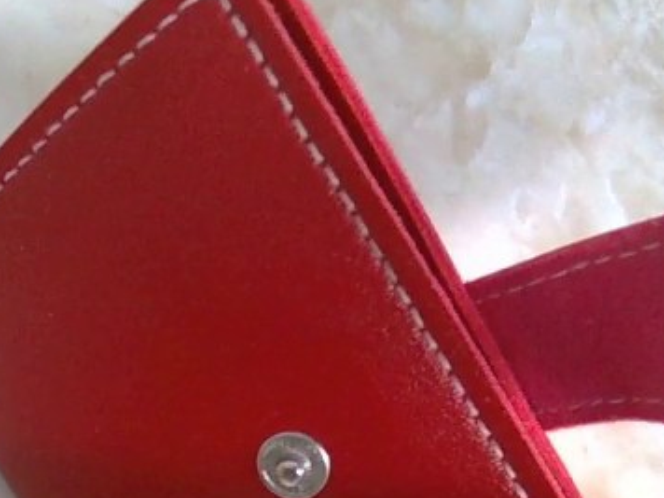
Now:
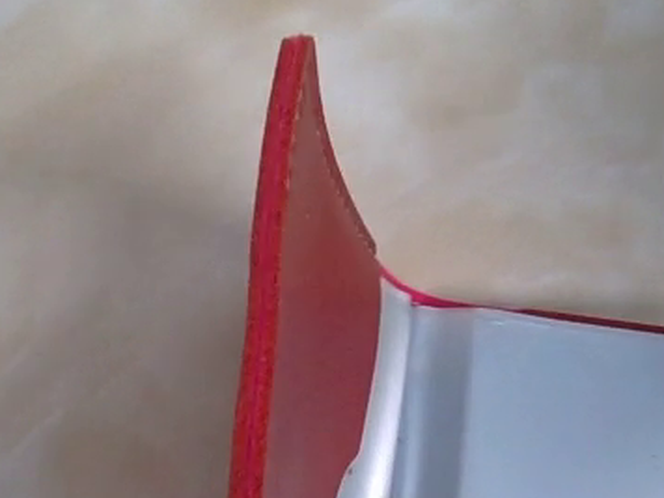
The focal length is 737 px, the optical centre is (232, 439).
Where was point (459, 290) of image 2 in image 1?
hidden
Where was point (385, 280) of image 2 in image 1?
hidden
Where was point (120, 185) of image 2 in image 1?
out of view
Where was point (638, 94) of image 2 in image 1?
[423, 66]
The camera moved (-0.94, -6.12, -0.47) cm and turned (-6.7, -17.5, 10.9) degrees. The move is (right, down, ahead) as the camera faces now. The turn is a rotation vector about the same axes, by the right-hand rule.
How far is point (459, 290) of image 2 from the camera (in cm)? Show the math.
Same point in image 1: hidden, so can't triangulate
Depth: about 15.9 cm
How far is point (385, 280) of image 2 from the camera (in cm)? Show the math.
Same point in image 1: hidden, so can't triangulate
Depth: about 15.2 cm
